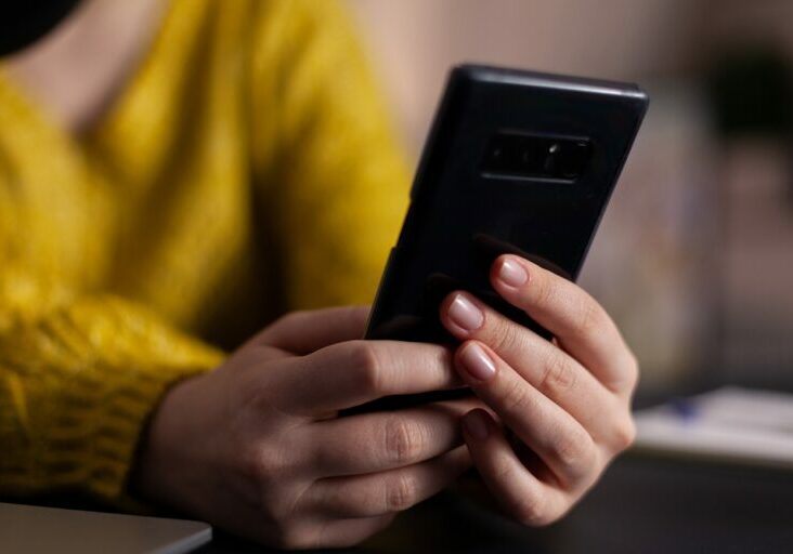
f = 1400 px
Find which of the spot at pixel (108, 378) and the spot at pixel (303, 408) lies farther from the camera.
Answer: the spot at pixel (108, 378)
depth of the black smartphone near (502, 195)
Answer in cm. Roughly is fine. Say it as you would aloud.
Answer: fifty centimetres
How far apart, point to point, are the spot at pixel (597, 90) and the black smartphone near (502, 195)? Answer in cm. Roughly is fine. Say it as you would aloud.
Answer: five centimetres
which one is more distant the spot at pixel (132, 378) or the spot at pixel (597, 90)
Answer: the spot at pixel (132, 378)
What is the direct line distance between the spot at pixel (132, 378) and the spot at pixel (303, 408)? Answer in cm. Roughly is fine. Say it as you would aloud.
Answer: twelve centimetres
